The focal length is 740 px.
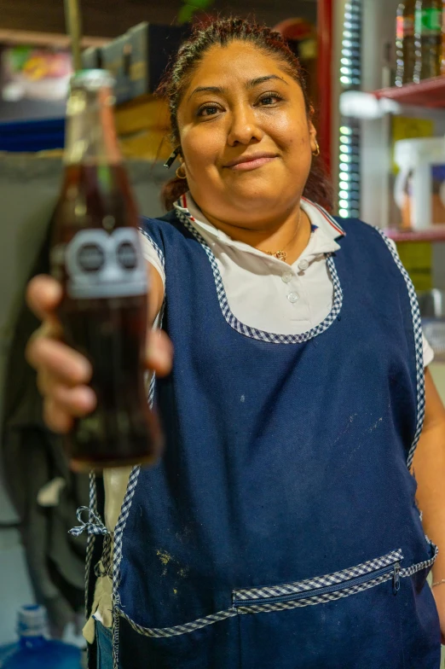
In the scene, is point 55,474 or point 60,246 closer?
point 60,246

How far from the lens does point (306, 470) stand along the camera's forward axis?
1101 mm

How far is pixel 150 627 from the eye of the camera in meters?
1.09

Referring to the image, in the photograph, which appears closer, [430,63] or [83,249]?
[83,249]

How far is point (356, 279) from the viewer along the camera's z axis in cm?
130

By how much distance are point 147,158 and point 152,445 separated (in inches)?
76.1

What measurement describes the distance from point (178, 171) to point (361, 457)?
624 mm

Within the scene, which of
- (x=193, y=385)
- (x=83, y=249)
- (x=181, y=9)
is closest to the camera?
(x=83, y=249)

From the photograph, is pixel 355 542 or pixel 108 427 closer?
pixel 108 427

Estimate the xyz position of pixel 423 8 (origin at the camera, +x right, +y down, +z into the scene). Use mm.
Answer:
(646, -1046, 2389)

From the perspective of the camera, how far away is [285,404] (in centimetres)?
112

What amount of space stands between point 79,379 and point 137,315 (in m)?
0.07

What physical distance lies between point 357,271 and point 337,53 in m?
1.45

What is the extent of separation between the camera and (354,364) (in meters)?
1.20

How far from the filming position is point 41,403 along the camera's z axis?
219cm

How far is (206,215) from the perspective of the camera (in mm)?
1254

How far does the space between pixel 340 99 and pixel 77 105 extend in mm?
2003

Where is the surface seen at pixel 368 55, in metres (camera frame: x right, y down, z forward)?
(0.49, -0.94, 2.50)

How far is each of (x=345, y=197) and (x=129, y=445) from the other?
200 centimetres

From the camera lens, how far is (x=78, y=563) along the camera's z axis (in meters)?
2.26

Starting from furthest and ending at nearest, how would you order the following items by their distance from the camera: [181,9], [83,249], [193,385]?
1. [181,9]
2. [193,385]
3. [83,249]

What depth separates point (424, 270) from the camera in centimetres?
263

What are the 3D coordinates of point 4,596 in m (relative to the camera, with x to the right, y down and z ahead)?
(-0.68, 0.81, 2.31)
